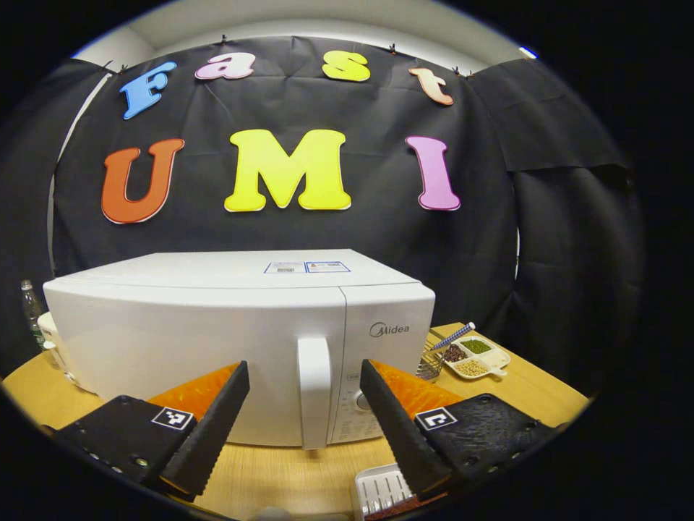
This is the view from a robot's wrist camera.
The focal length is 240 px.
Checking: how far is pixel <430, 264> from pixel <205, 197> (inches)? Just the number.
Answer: 27.1
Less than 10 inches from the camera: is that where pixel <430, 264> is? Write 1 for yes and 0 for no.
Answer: 0
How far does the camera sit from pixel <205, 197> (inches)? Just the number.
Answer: 20.1
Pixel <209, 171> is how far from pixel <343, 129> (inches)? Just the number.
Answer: 16.6
